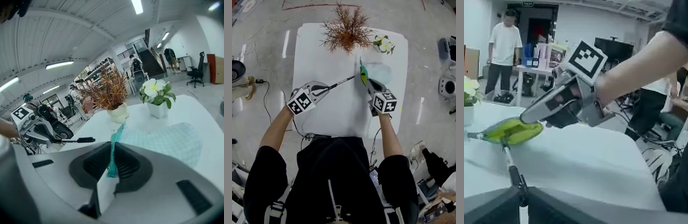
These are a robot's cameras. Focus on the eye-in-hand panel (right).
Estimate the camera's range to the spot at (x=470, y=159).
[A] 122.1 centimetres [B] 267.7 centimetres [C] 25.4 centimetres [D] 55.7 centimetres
C
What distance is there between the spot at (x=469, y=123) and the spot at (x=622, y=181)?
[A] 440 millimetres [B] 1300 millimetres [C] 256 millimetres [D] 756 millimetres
A
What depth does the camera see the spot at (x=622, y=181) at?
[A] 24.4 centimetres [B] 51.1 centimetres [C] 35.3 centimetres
C
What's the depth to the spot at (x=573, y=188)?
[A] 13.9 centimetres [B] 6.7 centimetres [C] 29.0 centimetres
C
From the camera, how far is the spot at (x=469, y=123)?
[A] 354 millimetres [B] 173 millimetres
A
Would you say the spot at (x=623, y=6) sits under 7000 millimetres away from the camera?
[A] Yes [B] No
A
